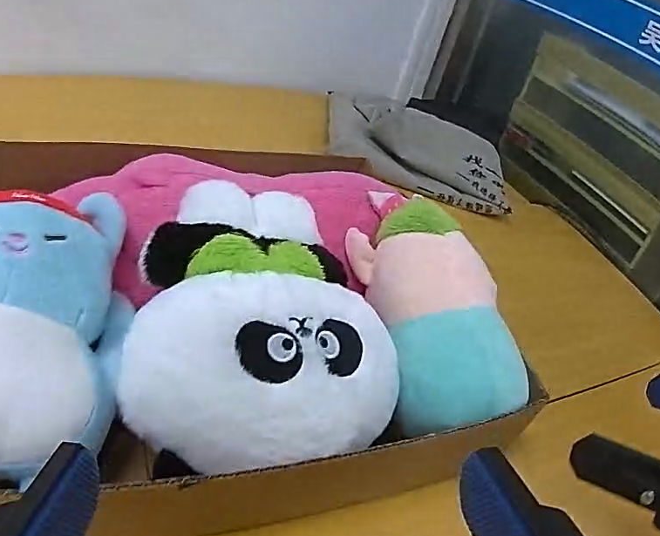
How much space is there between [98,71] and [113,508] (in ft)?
2.727

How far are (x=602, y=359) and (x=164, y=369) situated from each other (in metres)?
0.531

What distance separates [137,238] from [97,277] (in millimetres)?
61

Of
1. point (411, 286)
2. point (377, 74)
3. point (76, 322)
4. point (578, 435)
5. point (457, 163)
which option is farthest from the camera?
point (377, 74)

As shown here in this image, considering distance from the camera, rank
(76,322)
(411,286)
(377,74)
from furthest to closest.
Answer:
(377,74) → (411,286) → (76,322)

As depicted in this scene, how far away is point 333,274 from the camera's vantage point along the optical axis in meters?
0.363

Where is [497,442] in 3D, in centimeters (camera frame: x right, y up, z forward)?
(12.3, -12.4, 36.1)

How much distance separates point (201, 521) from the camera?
0.258 meters

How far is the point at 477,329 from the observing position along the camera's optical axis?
34.7 cm

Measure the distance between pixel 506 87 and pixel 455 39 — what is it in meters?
0.158

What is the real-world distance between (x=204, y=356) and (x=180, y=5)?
0.791 m

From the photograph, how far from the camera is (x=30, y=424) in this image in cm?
22.1

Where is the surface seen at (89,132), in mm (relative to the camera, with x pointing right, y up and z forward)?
(-316, 186, 646)

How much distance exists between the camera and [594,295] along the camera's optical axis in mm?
718

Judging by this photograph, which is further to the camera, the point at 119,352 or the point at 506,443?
the point at 506,443

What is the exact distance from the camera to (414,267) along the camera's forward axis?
371 millimetres

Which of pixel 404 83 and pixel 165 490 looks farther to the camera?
pixel 404 83

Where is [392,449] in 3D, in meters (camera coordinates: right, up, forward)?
(0.036, -0.099, 0.283)

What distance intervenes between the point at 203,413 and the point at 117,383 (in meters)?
0.056

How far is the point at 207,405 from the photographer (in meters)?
0.248

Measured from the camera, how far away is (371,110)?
926mm

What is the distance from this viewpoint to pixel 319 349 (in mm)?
278

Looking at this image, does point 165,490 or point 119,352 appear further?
point 119,352
